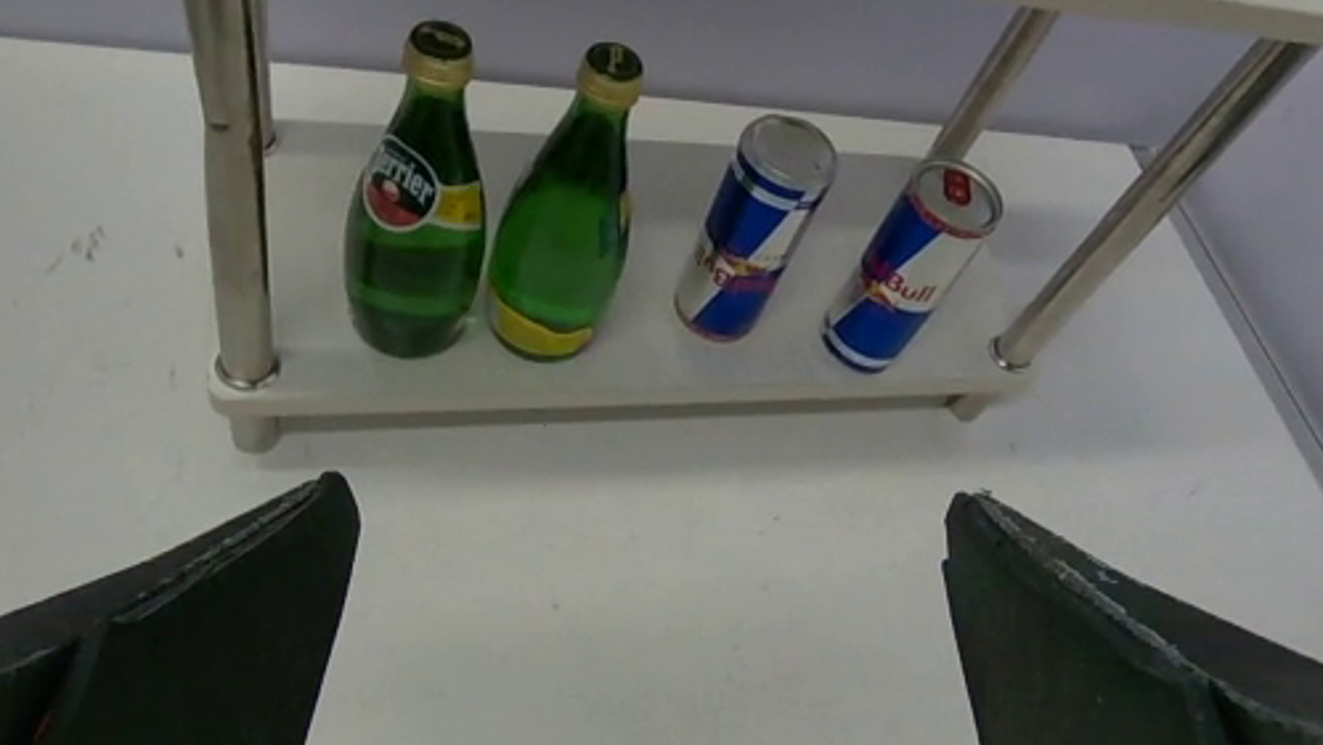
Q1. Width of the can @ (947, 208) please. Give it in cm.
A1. 4.9 centimetres

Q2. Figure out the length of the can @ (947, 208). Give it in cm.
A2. 13.5 centimetres

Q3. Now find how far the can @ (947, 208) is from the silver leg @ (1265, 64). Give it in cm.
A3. 15.8 centimetres

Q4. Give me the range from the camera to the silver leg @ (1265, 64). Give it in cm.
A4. 48.0 centimetres

